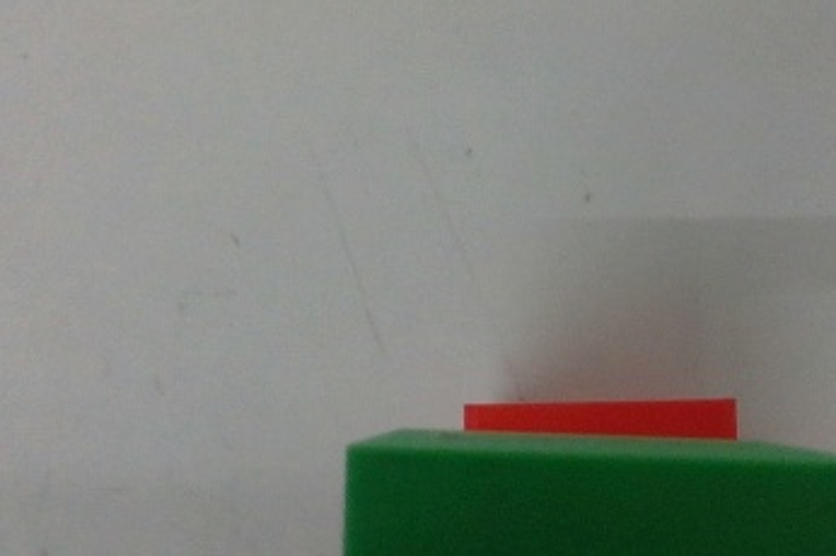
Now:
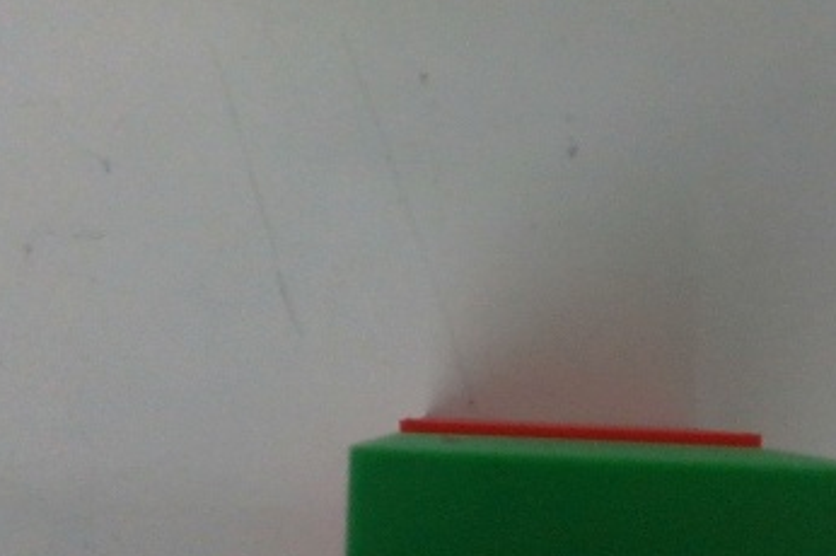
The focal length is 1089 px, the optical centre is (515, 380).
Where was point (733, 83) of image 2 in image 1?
[715, 134]
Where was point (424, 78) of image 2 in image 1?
[469, 153]
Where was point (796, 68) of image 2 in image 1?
[766, 118]
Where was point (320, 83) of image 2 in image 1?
[390, 164]
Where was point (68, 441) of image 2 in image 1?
[215, 450]
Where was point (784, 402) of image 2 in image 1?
[777, 384]
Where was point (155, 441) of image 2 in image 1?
[280, 446]
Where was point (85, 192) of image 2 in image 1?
[219, 261]
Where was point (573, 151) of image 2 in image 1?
[590, 198]
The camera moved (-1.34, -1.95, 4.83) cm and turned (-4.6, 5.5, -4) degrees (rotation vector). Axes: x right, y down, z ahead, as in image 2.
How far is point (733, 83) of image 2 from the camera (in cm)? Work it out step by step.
In image 1: (715, 134)
Lens distortion: small
Without the rotation = (715, 134) rotated by (4.6, -5.5, 4) degrees = (631, 55)
Parallax in x = 631 − 733 = -102 px
Pixels from centre = 631 − 515 = 116 px
Depth = (focal length × move right − pixels from centre × move ahead) / parallax = (1089 × (-1.34) − 116 × 4.83) / (-102) = (-1459.26 − 560.28) / (-102) = -2019.54 / (-102) = 19.8 cm
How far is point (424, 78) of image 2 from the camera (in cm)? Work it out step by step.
In image 1: (469, 153)
Lens distortion: small
Without the rotation = (469, 153) rotated by (4.6, -5.5, 4) degrees = (381, 51)
Parallax in x = 381 − 424 = -43 px
Pixels from centre = 381 − 515 = -134 px
Depth = (focal length × move right − pixels from centre × move ahead) / parallax = (1089 × (-1.34) − (-134) × 4.83) / (-43) = (-1459.26 − (-647.22)) / (-43) = -812.04 / (-43) = 18.9 cm
